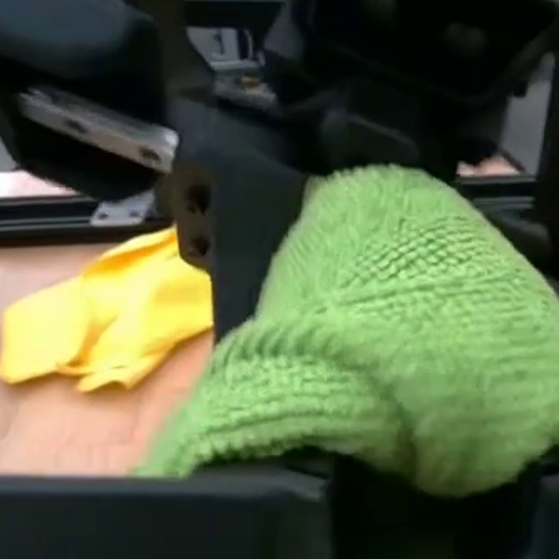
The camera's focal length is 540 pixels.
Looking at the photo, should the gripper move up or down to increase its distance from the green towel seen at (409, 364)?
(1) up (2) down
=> (2)
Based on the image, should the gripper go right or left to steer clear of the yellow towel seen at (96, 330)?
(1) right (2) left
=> (1)
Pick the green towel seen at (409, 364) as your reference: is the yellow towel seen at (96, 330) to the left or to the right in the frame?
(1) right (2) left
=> (2)
